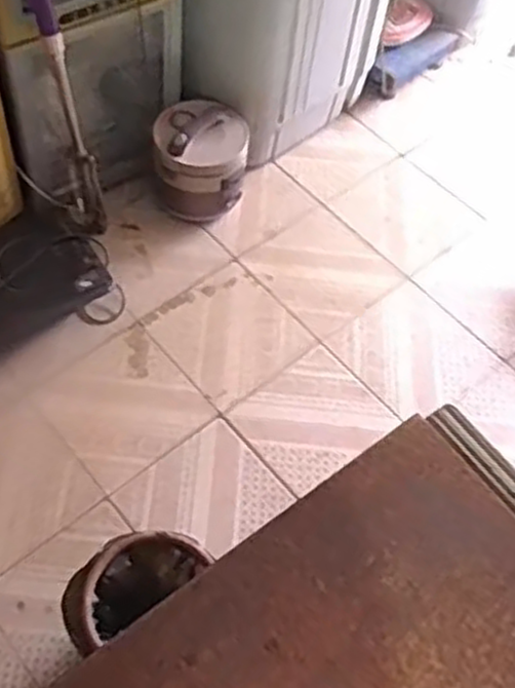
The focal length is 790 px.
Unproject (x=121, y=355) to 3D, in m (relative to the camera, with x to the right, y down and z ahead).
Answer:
(-0.288, 0.025, 1.657)

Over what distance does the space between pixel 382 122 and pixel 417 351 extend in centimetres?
70.2

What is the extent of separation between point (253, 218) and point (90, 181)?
15.99 inches

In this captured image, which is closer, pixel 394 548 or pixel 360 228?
pixel 394 548

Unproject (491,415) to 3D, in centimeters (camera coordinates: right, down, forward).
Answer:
(49.6, 15.1, 171.7)

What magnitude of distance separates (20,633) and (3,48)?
1037 mm

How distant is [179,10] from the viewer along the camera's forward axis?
1588mm

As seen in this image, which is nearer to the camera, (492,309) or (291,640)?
(291,640)

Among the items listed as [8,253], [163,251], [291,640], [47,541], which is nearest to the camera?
[291,640]

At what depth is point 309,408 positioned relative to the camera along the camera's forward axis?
1691mm

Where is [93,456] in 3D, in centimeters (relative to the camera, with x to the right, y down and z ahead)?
(-32.6, 22.4, 156.0)

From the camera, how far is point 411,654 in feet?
2.303

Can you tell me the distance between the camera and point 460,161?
2.110m

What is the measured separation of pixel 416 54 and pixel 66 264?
108.9 cm

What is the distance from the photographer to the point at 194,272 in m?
1.781

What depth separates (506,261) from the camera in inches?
76.74

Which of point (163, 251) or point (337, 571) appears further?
point (163, 251)

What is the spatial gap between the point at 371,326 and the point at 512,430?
366 millimetres

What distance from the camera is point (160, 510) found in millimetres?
1539

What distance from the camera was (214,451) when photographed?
5.256ft

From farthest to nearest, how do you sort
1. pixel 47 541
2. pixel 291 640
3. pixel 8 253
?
pixel 8 253 > pixel 47 541 > pixel 291 640

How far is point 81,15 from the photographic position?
1445 millimetres

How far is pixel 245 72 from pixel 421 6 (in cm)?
67.1
